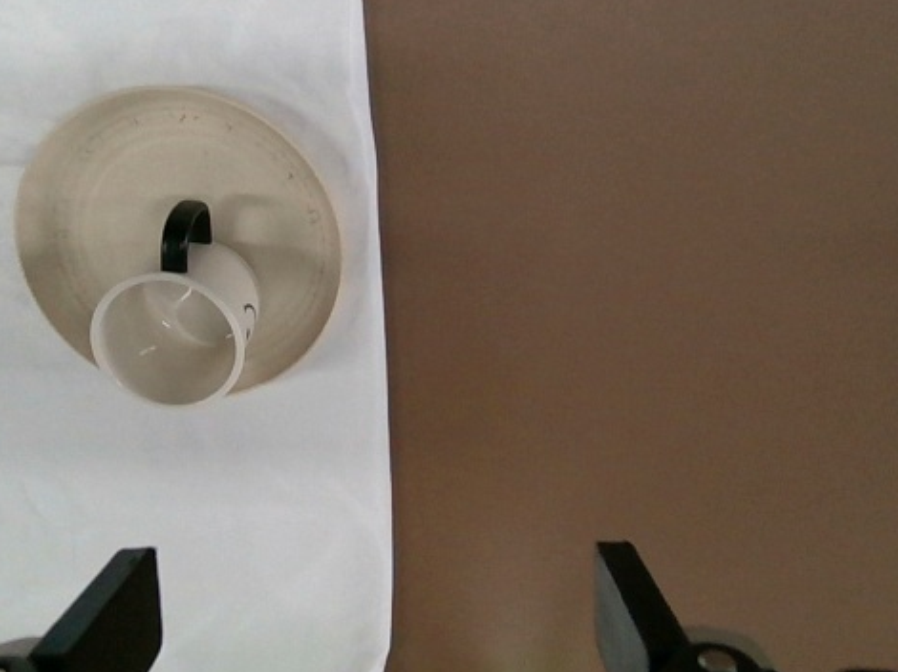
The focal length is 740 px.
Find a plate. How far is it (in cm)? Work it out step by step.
Location: (140, 151)
Edges: (17, 199), (339, 264)
Span in the image = sqrt((339 - 17)^2 + (264 - 199)^2) = 328 px
Actual span: about 22.7 cm
Distance = focal length * actual span / span in the image = 740 * 22.7 / 328 = 51.2 cm
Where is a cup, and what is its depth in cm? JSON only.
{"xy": [174, 325], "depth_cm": 54.9}
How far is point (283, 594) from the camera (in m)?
0.644
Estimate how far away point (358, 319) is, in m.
0.552
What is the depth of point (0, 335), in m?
0.560
